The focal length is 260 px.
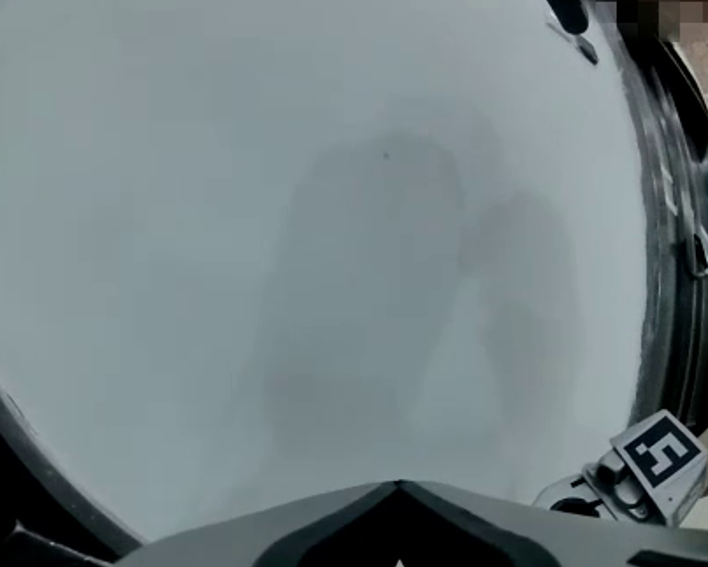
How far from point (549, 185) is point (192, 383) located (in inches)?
22.35

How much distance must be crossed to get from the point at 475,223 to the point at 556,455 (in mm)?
403

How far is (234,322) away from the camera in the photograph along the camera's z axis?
0.929 ft

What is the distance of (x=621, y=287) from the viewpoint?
1.180 ft

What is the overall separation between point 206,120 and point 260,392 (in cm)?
33.8

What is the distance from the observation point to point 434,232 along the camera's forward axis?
32.2 centimetres

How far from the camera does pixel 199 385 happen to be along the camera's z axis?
10.48 inches

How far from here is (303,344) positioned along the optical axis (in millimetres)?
287

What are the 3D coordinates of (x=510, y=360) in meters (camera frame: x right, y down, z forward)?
(0.213, 0.101, 0.311)

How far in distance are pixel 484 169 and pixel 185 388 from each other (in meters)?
0.469

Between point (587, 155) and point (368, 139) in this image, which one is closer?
point (368, 139)

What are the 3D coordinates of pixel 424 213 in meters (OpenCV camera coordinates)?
(0.085, -0.089, 0.324)

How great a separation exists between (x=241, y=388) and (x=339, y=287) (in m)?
0.157

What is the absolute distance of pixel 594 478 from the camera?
13.2 cm

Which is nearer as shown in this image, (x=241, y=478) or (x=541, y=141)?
(x=241, y=478)

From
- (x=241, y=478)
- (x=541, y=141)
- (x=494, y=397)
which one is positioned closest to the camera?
(x=241, y=478)

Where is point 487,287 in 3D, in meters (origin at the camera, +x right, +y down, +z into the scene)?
(0.173, 0.000, 0.321)

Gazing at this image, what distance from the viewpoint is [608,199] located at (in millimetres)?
380

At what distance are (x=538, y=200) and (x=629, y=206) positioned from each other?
0.303 meters

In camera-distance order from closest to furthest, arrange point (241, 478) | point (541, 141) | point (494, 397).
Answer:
1. point (241, 478)
2. point (494, 397)
3. point (541, 141)

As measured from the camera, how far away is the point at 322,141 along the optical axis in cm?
32.2

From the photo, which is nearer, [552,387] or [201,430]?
[201,430]

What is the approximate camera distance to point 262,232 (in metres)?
0.300
